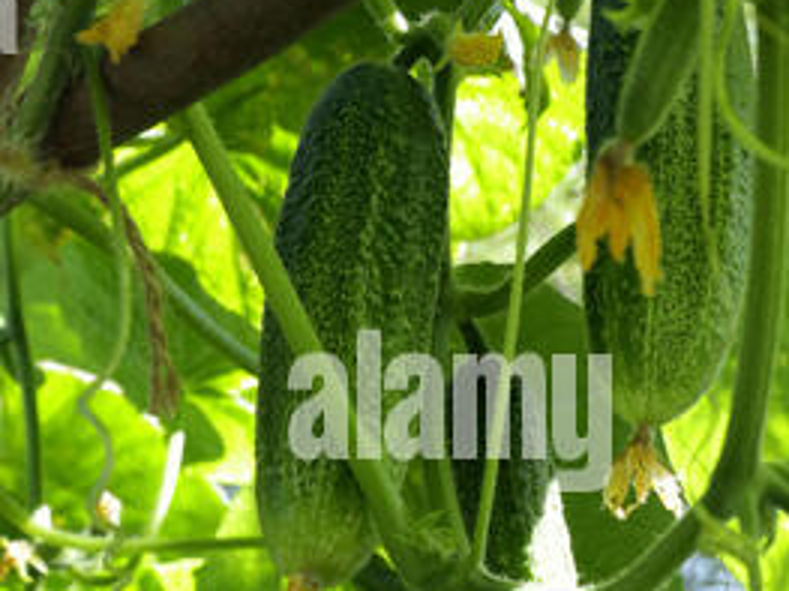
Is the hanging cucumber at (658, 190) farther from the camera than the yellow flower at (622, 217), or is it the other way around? The hanging cucumber is the farther one.
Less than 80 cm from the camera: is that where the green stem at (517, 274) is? yes
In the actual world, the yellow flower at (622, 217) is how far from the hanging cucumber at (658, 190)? Looks like 9.0 cm.
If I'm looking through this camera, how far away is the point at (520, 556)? It's about 64.8 cm away.
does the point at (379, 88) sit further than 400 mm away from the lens yes
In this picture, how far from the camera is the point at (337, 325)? Maybe 62.3 cm.
